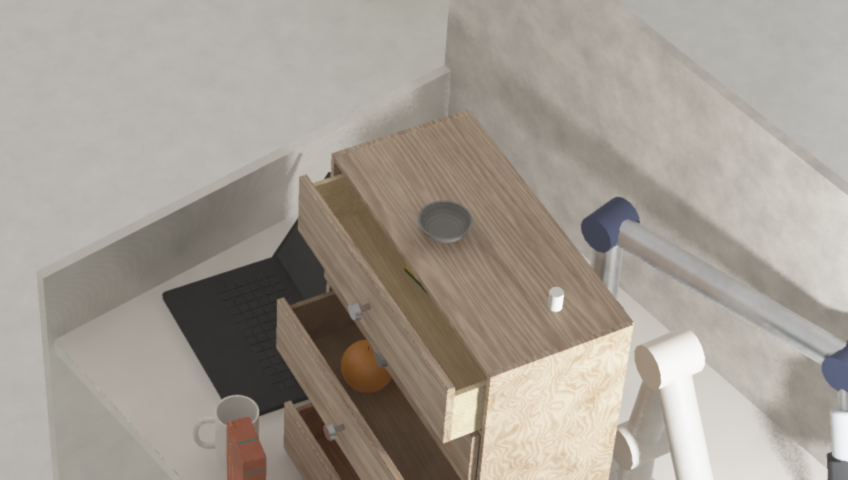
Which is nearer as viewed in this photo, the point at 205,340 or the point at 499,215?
the point at 499,215

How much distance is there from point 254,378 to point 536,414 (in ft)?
2.696

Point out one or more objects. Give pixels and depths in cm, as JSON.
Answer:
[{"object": "bowl", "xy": [445, 221], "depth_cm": 374.4}]

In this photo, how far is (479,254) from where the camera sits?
12.160 ft

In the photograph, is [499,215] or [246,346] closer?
[499,215]

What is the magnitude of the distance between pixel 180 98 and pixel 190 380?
191.3 centimetres

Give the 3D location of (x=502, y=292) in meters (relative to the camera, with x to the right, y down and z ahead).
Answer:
(0.111, 0.074, 3.656)

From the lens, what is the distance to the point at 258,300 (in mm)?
4473

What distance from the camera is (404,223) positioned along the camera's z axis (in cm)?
374.2

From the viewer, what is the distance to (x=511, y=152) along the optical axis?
4651 mm

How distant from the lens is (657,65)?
4.176 m

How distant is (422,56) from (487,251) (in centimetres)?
265.1

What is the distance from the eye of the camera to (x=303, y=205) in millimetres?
3838

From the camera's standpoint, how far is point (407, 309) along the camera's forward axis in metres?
3.791

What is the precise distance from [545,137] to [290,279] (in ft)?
1.681

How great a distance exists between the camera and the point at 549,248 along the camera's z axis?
372.2 cm

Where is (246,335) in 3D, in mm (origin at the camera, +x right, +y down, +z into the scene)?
(-303, 163, 4414)

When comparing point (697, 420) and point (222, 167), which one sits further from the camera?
point (222, 167)
